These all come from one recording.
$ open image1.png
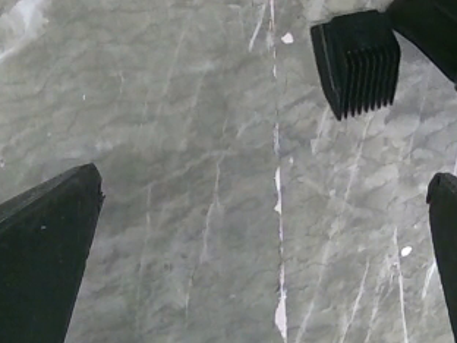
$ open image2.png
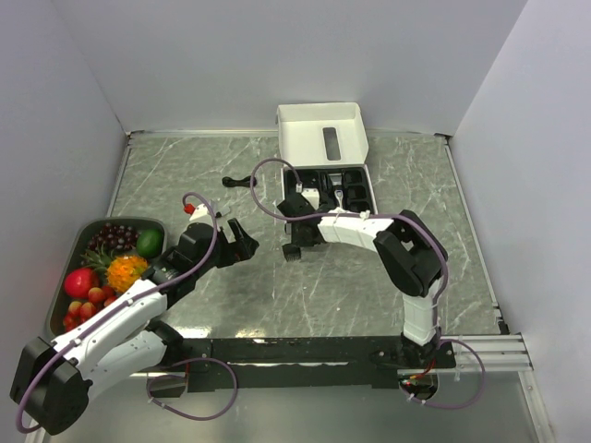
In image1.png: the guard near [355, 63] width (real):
0.046 m
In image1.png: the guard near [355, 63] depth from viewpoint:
0.292 m
